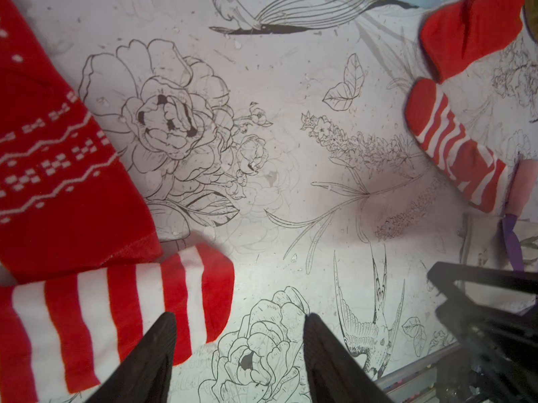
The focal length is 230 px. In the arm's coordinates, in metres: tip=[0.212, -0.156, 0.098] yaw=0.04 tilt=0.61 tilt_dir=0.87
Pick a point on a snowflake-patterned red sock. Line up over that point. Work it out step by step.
Snowflake-patterned red sock: pixel (16, 157)
Where the gripper would land: (198, 270)
Gap right in the image: about -0.099 m
Gap up in the image: about 0.072 m
Image right, in the arm's axes = (cos(yaw), sin(yaw)) = (cos(0.04), sin(0.04)) = (0.999, 0.040)
Image up, in the arm's axes = (-sin(yaw), cos(yaw)) = (-0.040, 0.999)
Move = gap right * image right + gap up * image up = -0.099 * (0.999, 0.040) + 0.072 * (-0.040, 0.999) = (-0.102, 0.068) m
New position = tip + move = (0.212, -0.156) + (-0.102, 0.068) = (0.110, -0.088) m
Distance to move = sqrt((-0.102)^2 + 0.068^2) = 0.123 m
Already lined up (within 0.02 m)? 0.123 >= 0.02, so no
